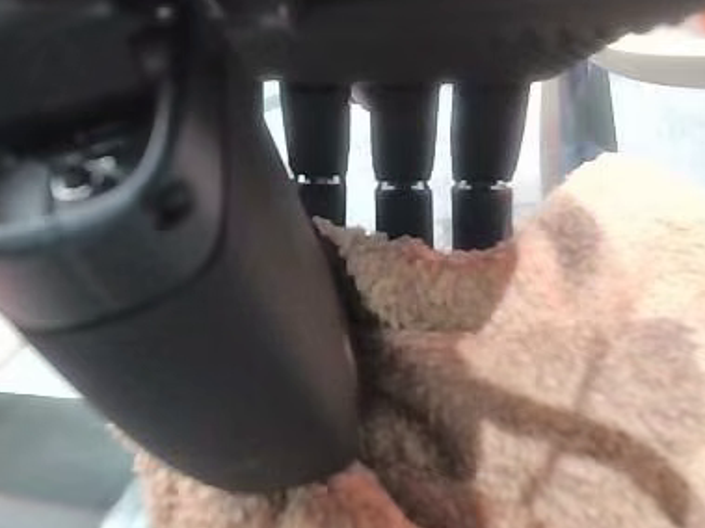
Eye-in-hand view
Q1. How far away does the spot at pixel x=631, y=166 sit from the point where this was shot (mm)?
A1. It's about 111 mm away.

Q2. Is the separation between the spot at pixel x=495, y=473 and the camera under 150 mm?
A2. Yep

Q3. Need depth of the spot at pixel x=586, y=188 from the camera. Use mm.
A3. Looks like 109 mm.

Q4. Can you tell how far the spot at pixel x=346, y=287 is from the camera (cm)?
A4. The spot at pixel x=346, y=287 sits about 9.3 cm away.

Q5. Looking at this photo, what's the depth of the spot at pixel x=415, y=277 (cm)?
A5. The spot at pixel x=415, y=277 sits about 9.1 cm away.

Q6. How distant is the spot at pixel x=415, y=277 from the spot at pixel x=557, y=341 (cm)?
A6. Estimated: 2.4 cm.

